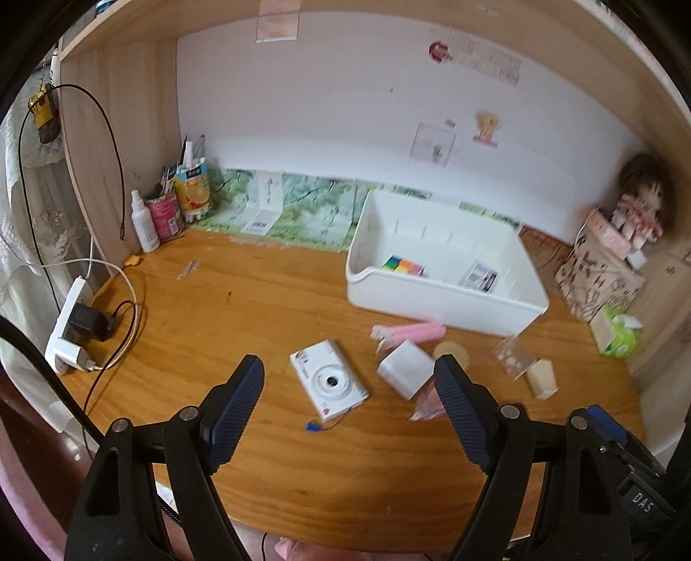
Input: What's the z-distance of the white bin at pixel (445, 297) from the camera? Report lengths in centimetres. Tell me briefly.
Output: Estimated at 33.4 centimetres.
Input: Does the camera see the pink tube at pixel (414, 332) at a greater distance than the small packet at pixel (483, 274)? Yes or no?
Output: No
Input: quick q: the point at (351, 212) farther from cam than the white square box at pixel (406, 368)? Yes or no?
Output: Yes
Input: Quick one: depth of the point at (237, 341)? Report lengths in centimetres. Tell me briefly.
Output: Roughly 32.7 centimetres.
